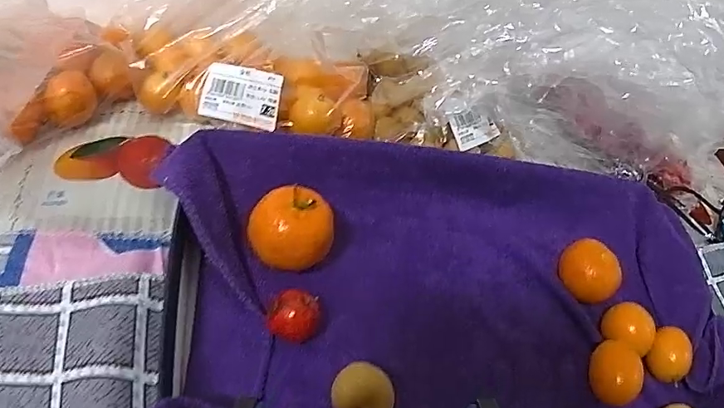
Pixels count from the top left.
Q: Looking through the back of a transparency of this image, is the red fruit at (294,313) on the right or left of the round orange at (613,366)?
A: right
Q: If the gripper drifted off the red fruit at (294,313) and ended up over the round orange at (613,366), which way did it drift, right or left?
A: right
